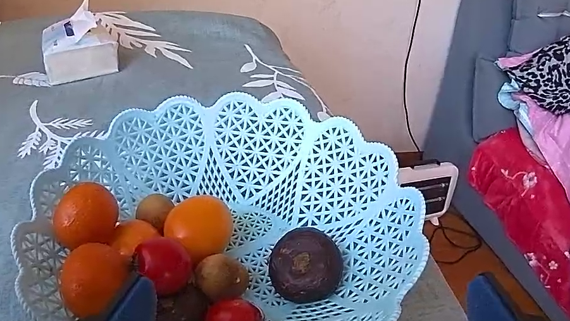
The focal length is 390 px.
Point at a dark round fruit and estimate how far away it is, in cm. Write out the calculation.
Location: (306, 263)
Edge pixels: (306, 227), (306, 301)
Apparent size = 301 - 227 = 74 px
Physical size: about 3.9 cm
Depth = focal length * physical size / apparent size = 390 * 3.9 / 74 = 20.6 cm
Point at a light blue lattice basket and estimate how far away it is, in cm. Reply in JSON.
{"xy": [281, 168], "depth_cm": 27.0}
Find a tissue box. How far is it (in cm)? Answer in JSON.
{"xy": [92, 54], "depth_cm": 39.5}
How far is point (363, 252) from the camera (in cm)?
21.1
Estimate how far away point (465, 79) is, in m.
1.42
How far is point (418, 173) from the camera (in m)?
1.31
